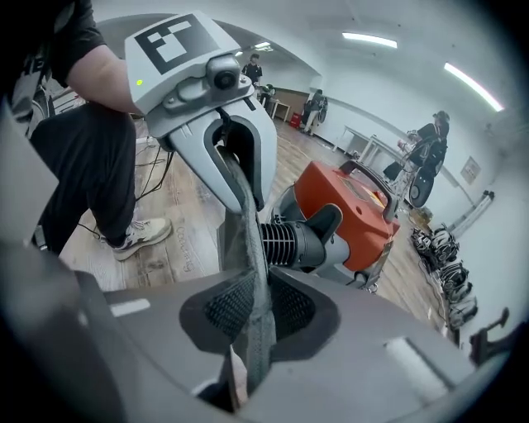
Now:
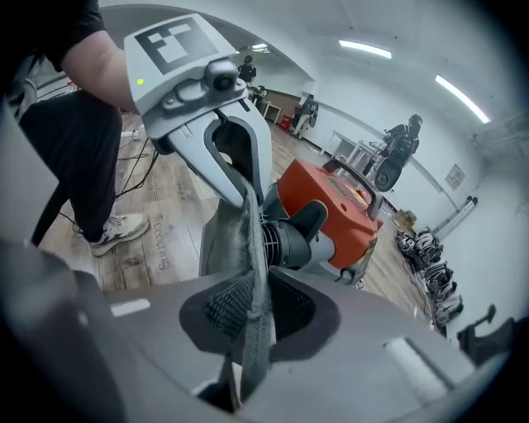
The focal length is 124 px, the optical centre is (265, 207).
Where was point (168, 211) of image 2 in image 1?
[189, 215]
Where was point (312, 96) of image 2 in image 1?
[320, 91]
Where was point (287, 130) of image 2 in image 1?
[297, 127]
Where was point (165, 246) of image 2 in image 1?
[189, 249]
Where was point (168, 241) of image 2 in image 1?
[191, 244]
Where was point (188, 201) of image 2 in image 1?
[208, 205]
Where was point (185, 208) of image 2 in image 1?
[206, 211]
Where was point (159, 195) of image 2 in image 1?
[180, 199]
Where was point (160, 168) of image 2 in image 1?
[178, 172]
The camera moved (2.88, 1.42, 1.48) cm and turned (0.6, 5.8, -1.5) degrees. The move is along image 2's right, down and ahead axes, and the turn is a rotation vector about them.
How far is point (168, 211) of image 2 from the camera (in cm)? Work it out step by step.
In image 1: (189, 215)
Lens distortion: too large to triangulate
Depth ≈ 48.8 cm
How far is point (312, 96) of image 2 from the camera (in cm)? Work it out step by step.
In image 1: (320, 91)
Lens distortion: too large to triangulate
Depth ≈ 317.4 cm
